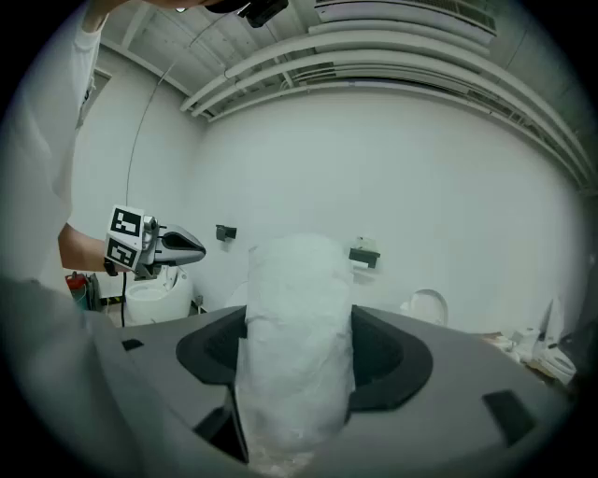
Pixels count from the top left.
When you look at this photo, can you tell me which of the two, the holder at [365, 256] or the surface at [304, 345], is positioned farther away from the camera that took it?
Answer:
Between the holder at [365, 256] and the surface at [304, 345], the more distant from the lens is the holder at [365, 256].
